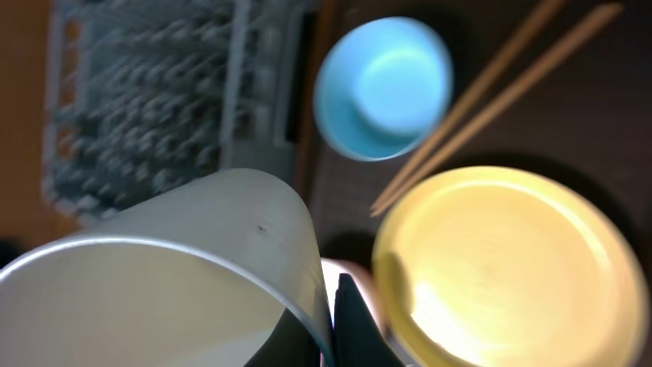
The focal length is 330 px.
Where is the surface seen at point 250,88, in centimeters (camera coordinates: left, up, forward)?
(7.2, 9.3, 32.8)

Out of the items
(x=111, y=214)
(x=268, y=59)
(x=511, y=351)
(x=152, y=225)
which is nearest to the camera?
(x=152, y=225)

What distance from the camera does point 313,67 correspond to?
37.4 cm

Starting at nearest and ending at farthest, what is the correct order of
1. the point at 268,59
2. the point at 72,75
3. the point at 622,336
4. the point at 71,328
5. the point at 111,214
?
the point at 71,328 → the point at 622,336 → the point at 268,59 → the point at 111,214 → the point at 72,75

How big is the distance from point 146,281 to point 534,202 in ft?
0.872

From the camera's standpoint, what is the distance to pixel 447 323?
292mm

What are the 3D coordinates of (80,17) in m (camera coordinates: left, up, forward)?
(0.427, 0.289, 0.577)

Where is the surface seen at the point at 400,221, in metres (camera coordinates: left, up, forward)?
(-0.072, -0.037, 0.306)

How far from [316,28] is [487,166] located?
0.238m

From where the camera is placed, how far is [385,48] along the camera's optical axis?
11.87 inches

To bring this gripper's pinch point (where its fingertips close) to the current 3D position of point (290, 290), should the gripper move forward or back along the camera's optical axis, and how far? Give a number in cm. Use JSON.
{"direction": "back", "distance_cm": 3.0}

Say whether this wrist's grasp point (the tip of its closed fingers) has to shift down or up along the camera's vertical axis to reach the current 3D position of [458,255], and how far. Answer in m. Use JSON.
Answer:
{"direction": "down", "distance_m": 0.029}

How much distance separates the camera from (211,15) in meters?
0.450

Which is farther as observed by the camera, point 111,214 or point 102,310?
point 111,214

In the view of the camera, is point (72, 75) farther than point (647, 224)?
Yes

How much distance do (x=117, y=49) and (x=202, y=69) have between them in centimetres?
21.1

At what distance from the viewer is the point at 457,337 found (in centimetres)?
28.7

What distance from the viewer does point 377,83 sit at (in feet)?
1.072

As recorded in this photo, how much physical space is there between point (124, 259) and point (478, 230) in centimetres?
26.1

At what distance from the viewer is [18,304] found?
83 millimetres

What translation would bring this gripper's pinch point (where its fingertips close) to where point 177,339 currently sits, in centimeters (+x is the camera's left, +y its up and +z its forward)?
(5.0, -2.0, 1.9)

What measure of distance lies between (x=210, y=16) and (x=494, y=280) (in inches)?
18.23

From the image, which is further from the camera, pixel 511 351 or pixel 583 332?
pixel 511 351

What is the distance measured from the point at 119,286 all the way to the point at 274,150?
0.268 meters

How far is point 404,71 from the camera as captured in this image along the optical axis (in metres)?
0.311

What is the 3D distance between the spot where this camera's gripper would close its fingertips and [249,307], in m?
0.042

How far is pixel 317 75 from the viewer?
1.215 ft
